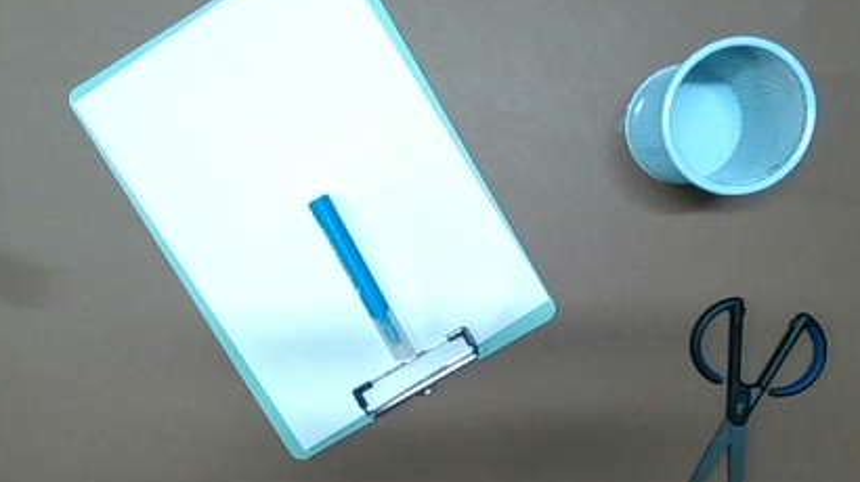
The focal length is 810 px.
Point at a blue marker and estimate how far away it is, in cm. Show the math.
Position in the image: (321, 206)
Endpoints: (317, 198), (406, 359)
Size in the image = √((406 − 317)² + (359 − 198)²) = 184 px
Actual size ≈ 13.0 cm
Depth = focal length × actual size / size in the image = 810 × 13.0 / 184 = 57.2 cm
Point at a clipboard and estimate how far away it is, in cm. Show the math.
Position in the image: (284, 97)
Endpoints: (200, 9), (427, 388)
Size in the image = √((427 − 200)² + (388 − 9)²) = 442 px
Actual size ≈ 30.8 cm
Depth = focal length × actual size / size in the image = 810 × 30.8 / 442 = 56.4 cm
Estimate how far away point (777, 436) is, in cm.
59.3
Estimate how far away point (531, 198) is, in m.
0.571
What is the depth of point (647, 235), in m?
0.573
